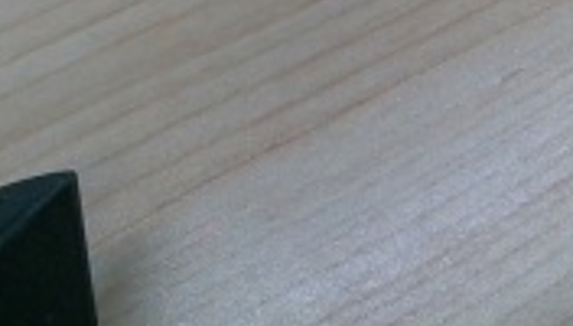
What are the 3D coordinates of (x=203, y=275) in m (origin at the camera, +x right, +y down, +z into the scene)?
(-0.014, 0.019, 0.122)

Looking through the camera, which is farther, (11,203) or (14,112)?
(14,112)

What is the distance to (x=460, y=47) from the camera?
13.8 centimetres

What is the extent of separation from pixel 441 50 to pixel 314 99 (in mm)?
27

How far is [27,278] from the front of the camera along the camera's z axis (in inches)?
3.19

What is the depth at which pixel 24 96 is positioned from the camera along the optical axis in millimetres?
142

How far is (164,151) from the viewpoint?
0.438 ft

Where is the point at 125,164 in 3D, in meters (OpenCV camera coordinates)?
(-0.029, 0.000, 0.133)

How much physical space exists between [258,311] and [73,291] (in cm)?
3.6

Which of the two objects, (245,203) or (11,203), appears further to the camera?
(245,203)

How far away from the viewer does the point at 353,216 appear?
0.12 meters

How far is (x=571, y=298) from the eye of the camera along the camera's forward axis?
0.373 ft

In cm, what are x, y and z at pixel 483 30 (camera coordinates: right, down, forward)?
(4.0, -2.7, 13.9)

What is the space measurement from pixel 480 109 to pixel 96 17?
3.15 inches

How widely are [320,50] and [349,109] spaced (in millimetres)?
15

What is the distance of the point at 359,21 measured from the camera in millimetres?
143

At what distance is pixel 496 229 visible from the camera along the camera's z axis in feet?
0.40

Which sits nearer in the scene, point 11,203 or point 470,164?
point 11,203

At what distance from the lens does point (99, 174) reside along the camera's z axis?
0.13 m

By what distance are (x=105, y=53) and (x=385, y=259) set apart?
0.228ft
